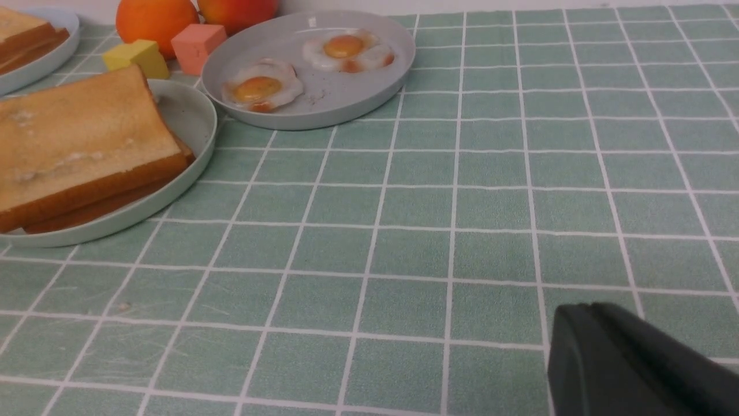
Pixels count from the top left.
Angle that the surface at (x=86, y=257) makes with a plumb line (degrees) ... 90 degrees
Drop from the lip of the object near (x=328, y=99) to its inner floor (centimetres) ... 1.9 centimetres
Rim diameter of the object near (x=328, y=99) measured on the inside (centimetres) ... 17.1 centimetres
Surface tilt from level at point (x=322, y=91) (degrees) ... 1 degree
